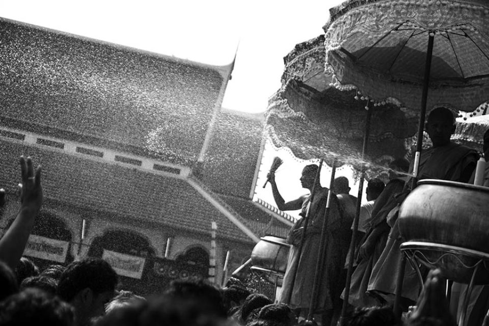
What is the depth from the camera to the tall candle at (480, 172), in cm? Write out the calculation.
Opposite edges: (483, 158), (480, 186)
True size across the line of sight ≈ 16.3 cm
Size in pixels = √((483 - 480)² + (186 - 158)²) = 28 px
Focal length ≈ 790 px
Distance from the camera = focal length × true size / size in pixels = 790 × 16.3 / 28 = 459.9 cm
